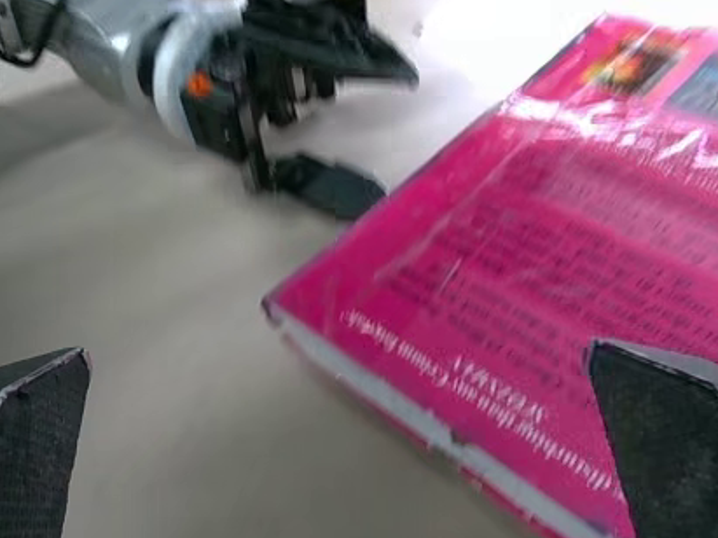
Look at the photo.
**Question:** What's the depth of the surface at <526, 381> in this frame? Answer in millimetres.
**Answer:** ~211mm

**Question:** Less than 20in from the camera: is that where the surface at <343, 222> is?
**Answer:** yes

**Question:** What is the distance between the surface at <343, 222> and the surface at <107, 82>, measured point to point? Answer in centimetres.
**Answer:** ~13.2cm

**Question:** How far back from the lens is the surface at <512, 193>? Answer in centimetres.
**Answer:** ~26.2cm

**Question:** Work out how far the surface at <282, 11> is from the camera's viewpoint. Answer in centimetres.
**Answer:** ~28.8cm

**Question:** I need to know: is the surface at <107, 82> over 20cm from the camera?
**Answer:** yes

